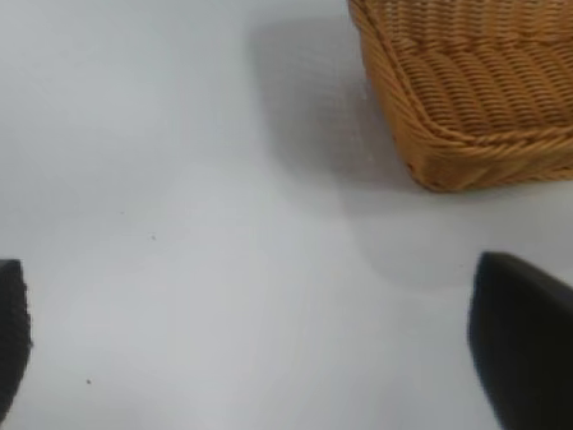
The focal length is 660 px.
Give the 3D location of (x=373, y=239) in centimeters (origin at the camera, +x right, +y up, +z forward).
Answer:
(5.7, -1.6, 44.1)

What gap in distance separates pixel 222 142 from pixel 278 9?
6.22 inches

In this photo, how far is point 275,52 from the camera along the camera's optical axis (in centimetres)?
53.1

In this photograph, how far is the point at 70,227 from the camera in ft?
1.39

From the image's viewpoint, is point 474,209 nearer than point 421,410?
No

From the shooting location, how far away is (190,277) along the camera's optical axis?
0.41 metres

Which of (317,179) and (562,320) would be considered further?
(317,179)

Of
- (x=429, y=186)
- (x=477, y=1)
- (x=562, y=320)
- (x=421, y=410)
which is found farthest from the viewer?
(x=477, y=1)

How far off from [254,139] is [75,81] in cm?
14.7

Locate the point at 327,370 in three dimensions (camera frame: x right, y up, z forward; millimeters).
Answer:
(23, -89, 389)

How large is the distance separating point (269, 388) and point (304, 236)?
10.3 cm

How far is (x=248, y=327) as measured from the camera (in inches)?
15.70

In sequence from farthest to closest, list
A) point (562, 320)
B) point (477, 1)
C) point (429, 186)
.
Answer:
1. point (477, 1)
2. point (429, 186)
3. point (562, 320)

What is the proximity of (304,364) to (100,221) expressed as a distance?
6.29 inches

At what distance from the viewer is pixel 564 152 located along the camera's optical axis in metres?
0.39

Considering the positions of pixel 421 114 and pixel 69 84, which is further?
pixel 69 84

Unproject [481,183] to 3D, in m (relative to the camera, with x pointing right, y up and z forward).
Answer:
(0.128, 0.021, 0.441)

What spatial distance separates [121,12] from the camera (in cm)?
54.2

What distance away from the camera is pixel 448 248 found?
0.44 m

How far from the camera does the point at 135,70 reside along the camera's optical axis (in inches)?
19.94

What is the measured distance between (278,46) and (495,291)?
0.45m

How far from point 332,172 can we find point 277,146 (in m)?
0.04

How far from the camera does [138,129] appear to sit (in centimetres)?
47.4
